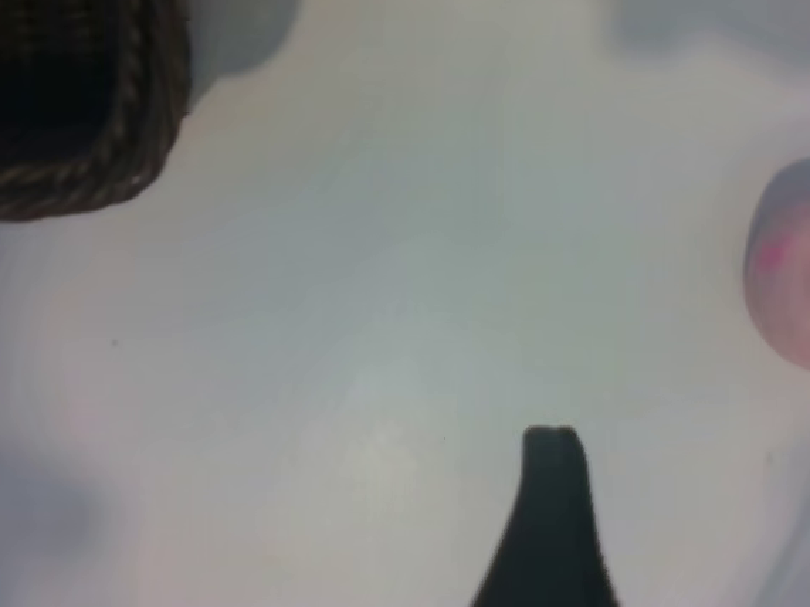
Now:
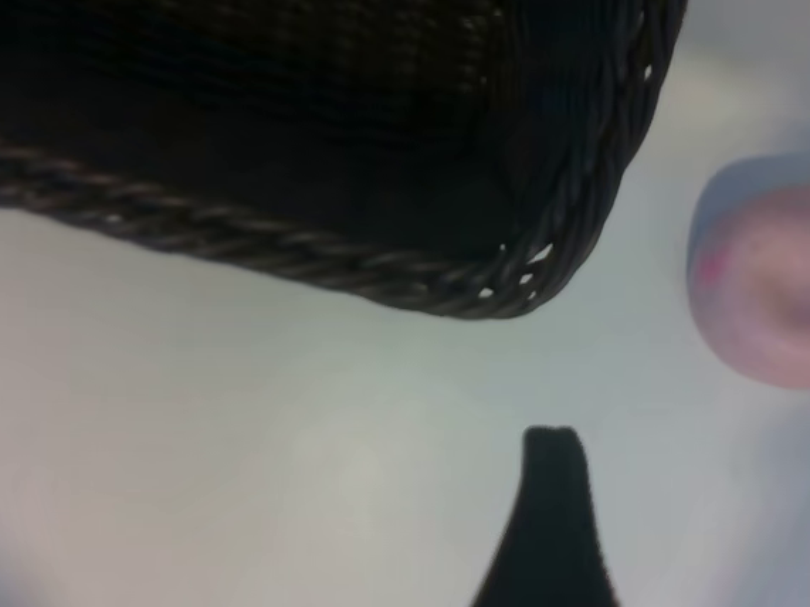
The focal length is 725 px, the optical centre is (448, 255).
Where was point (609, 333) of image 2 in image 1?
[663, 312]
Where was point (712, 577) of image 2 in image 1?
[738, 553]
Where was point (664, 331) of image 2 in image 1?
[717, 314]
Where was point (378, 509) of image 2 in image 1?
[426, 453]
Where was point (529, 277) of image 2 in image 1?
moved
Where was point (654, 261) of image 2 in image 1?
[714, 247]
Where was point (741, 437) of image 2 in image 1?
[780, 423]
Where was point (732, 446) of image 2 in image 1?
[771, 430]
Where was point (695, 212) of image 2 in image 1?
[760, 203]
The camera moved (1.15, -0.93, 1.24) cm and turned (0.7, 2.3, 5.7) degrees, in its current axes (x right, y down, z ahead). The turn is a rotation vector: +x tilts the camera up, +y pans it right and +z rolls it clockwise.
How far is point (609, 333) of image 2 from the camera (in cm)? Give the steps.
Same point in image 1: (663, 312)
Lens distortion: small
With the camera's turn undone = (663, 312) rotated by (-0.7, -2.3, -5.7) degrees = (637, 300)
Parallax in y = 300 − 333 = -33 px
Pixels from centre = 300 − 255 = 45 px
Depth = (focal length × move down − pixels from centre × move ahead) ÷ parallax = (725 × (-0.93) − 45 × 1.24) ÷ (-33) = (-674.25 − 55.8) ÷ (-33) = -730.05 ÷ (-33) = 22.1 cm
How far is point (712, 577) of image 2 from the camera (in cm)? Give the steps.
Same point in image 1: (738, 553)
Lens distortion: small
With the camera's turn undone = (738, 553) rotated by (-0.7, -2.3, -5.7) degrees = (734, 530)
Parallax in y = 530 − 577 = -47 px
Pixels from centre = 530 − 255 = 275 px
Depth = (focal length × move down − pixels from centre × move ahead) ÷ parallax = (725 × (-0.93) − 275 × 1.24) ÷ (-47) = (-674.25 − 341) ÷ (-47) = -1015.25 ÷ (-47) = 21.6 cm
